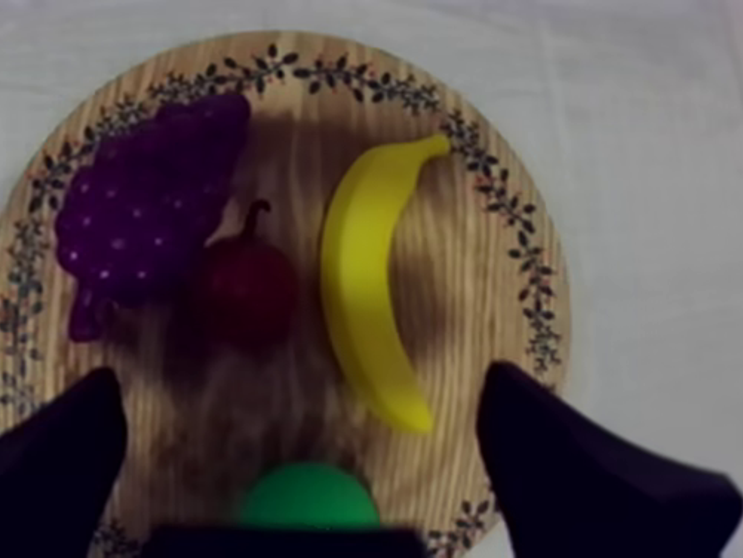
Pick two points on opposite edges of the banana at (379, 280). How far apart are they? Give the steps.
Physical size ~ 12.8 cm
Edge pixels: (372, 414), (388, 144)
Size in pixels = sqrt((388 - 372)**2 + (414 - 144)**2) = 270 px
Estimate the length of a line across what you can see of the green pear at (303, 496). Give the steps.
Physical size ~ 5.5 cm
Edge pixels: (245, 496), (370, 496)
Size in pixels = 370 - 245 = 125 px
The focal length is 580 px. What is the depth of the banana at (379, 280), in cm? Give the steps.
Depth = focal length * physical size / size in pixels = 580 * 12.8 / 270 = 27.5 cm
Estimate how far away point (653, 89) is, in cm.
32.6
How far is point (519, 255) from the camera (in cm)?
29.5
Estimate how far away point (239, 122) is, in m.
0.255
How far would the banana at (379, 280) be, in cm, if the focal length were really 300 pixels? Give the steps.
Depth = focal length * physical size / size in pixels = 300 * 12.8 / 270 = 14.2 cm
